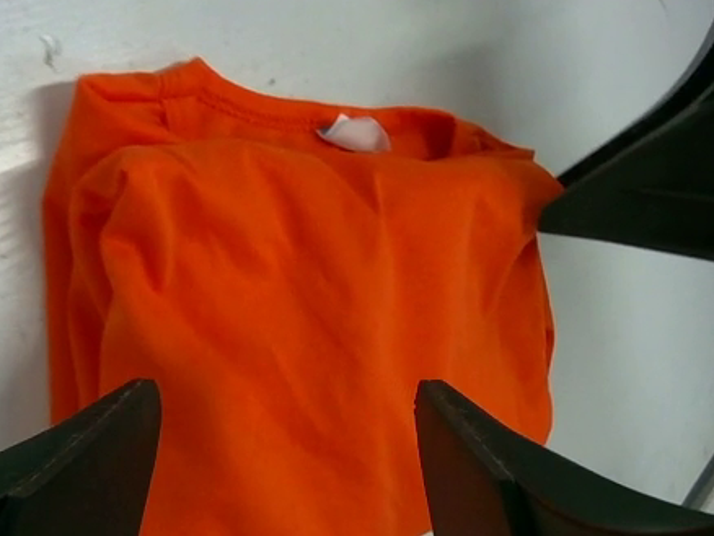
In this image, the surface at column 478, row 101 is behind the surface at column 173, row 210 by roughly 17 centimetres.
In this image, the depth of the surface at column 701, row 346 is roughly 60 centimetres.
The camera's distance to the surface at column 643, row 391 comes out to 52 centimetres.
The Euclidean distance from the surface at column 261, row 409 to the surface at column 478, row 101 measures 22 centimetres.
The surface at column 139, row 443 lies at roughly 13 centimetres from the camera.
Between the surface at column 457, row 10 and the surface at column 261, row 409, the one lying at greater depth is the surface at column 457, row 10.
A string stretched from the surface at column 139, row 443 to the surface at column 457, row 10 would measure 28 centimetres.
